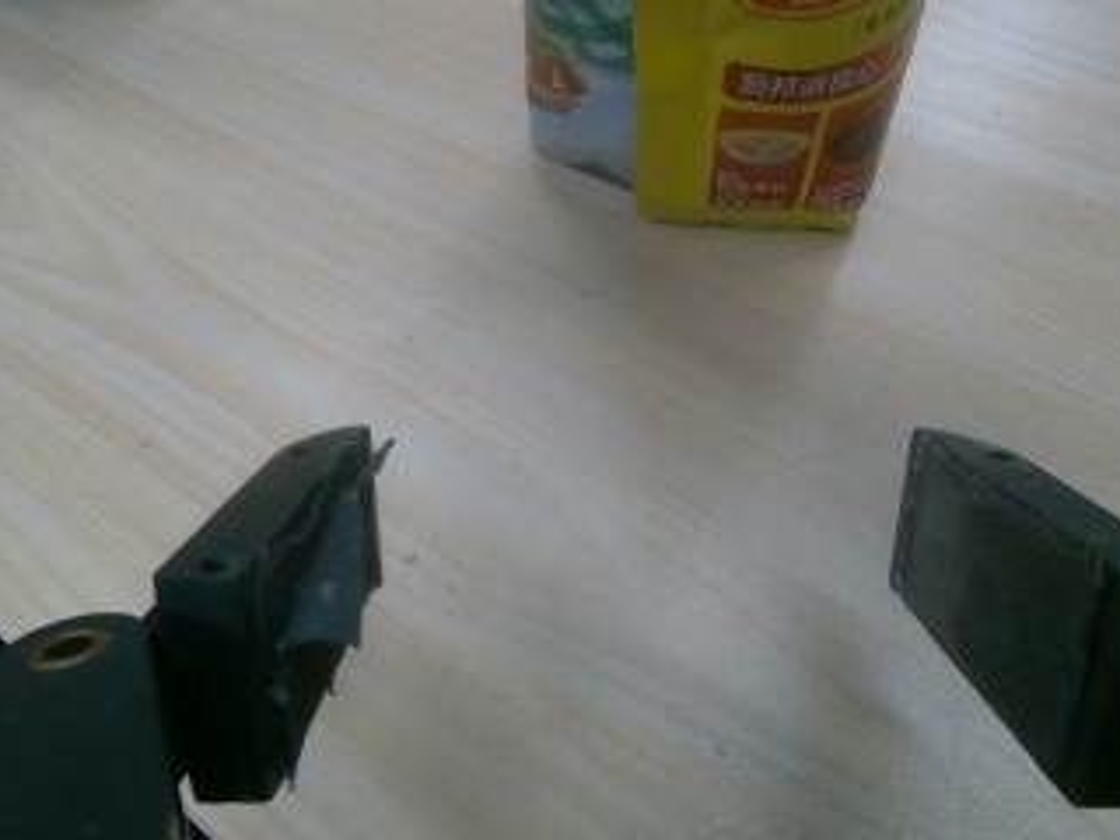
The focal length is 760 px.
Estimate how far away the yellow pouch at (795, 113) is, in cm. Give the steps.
Actual span ≈ 4.4 cm
Edge pixels: (638, 113), (890, 113)
Span in the image = 890 - 638 = 252 px
Depth = focal length * actual span / span in the image = 760 * 4.4 / 252 = 13.3 cm
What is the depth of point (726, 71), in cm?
12.1
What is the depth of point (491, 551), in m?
0.13
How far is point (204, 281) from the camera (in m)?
0.17
